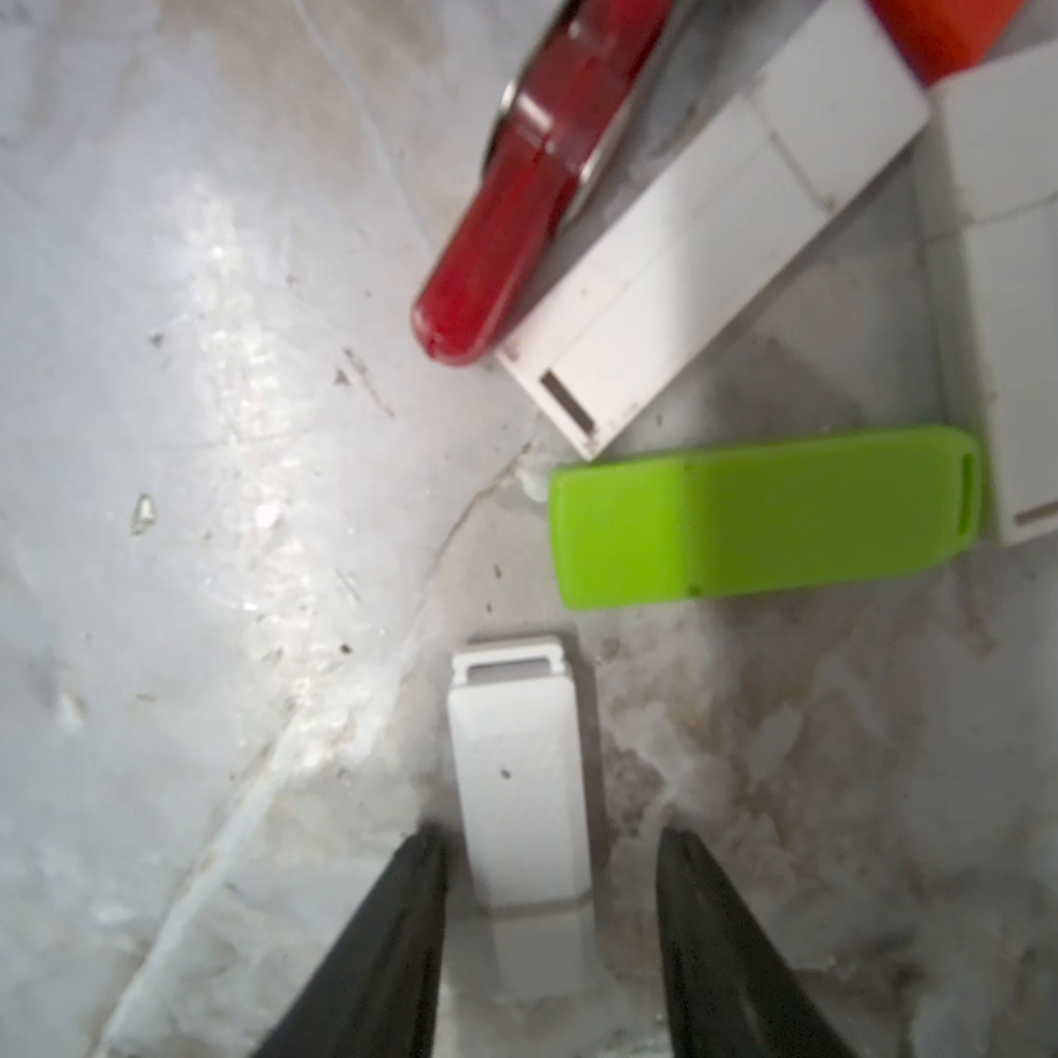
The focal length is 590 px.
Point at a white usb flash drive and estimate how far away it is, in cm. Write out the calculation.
Position in the image: (524, 778)
Endpoints: (463, 827), (586, 811)
Size in the image = √((586 − 463)² + (827 − 811)²) = 124 px
True size ≈ 1.9 cm
Distance from the camera = focal length × true size / size in the image = 590 × 1.9 / 124 = 9.0 cm
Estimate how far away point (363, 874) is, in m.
0.096
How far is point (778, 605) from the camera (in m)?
0.090
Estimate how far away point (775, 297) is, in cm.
8.0
